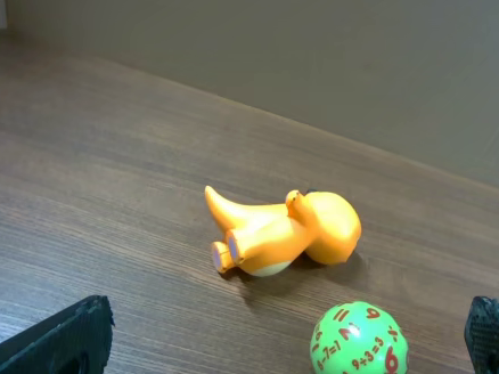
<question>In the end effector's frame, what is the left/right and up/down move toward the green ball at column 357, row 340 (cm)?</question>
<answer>right by 4.1 centimetres and down by 11.5 centimetres</answer>
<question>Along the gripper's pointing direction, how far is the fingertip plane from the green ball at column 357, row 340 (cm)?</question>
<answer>9.1 centimetres</answer>
